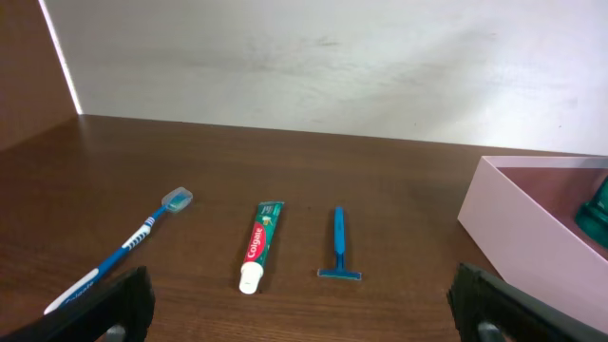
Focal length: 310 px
how much to nudge the hand left or right for the toothpaste tube @ (269,208)
a) left: 1.7 inches b) right: 1.7 inches
a
how far in front of the tool tip is the cap @ (252,271), along the approach
a) 1.3 inches b) 0.6 inches c) 5.7 inches d) 2.7 inches
c
Sideways adjustment for the cap @ (252,271)?
a) left: 1.9 inches b) right: 1.9 inches
a
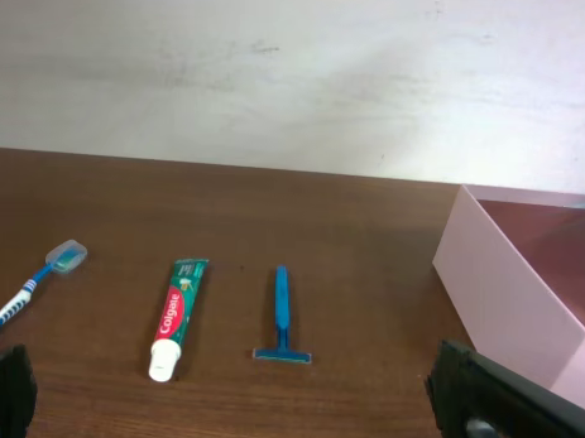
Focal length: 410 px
how much to nudge the hand left or right for the toothpaste tube @ (188,268)
a) left: 1.7 inches b) right: 1.7 inches
a
how far in front of the tool tip is the toothpaste tube @ (188,268), along the approach
a) 9.9 inches b) 33.7 inches c) 22.4 inches d) 14.9 inches
a
Sideways adjustment for the cap @ (166,351)?
a) left: 1.9 inches b) right: 1.9 inches
a
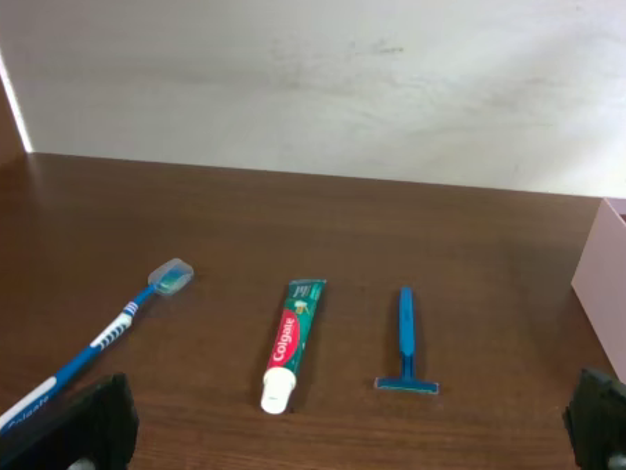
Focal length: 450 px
how much to nudge the hand left or right for the cap @ (279,380)
a) left: 1.9 inches b) right: 1.9 inches
a
how far in front of the tool tip is the cap @ (279,380), along the approach
a) 3.4 inches b) 15.9 inches c) 5.7 inches d) 9.5 inches
c
Sideways adjustment for the toothpaste tube @ (304,289)?
a) right: 1.7 inches b) left: 1.7 inches
b
